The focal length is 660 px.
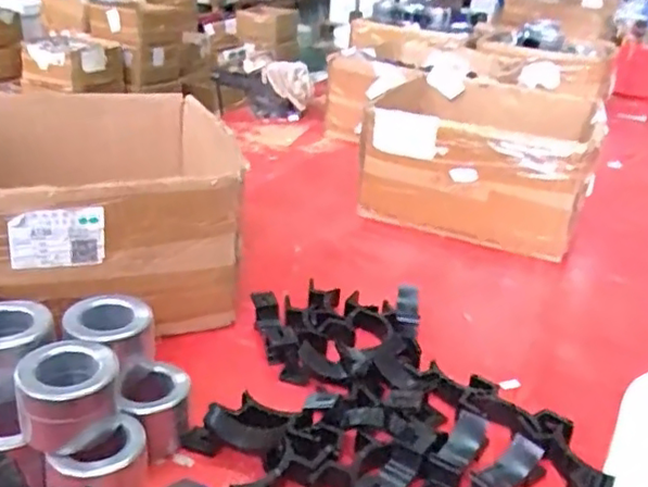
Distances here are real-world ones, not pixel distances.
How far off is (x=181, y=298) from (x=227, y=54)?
104.8 cm

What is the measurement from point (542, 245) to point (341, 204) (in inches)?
12.52

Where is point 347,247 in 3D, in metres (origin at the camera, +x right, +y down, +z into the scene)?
(0.033, 0.005, 0.933)

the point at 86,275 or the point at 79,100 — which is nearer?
the point at 86,275

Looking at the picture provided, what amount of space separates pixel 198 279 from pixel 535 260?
49.9cm

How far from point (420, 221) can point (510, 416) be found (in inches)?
16.87

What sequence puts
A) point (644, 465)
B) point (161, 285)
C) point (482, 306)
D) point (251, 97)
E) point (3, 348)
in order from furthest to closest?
1. point (251, 97)
2. point (482, 306)
3. point (161, 285)
4. point (644, 465)
5. point (3, 348)

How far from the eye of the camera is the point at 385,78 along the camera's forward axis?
4.488 feet

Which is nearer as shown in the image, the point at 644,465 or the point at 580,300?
the point at 644,465

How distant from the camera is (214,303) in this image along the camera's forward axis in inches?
27.71

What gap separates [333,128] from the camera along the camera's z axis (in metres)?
1.462

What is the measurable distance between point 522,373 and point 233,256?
326 mm

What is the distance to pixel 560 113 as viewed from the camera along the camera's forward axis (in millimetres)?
1197

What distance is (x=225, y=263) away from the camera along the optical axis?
68.8cm

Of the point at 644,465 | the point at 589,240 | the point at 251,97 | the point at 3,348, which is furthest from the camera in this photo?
the point at 251,97

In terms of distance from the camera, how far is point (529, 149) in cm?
89.5

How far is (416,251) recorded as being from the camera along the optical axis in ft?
2.997

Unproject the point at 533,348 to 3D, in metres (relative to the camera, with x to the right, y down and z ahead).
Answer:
(0.233, 0.116, 0.742)

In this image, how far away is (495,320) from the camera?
0.784 metres

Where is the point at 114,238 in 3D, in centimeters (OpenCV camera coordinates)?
(-19.7, -0.5, 61.8)

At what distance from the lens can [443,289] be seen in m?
0.822

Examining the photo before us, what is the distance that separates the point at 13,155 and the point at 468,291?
0.674 meters

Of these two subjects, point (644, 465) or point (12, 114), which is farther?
point (12, 114)
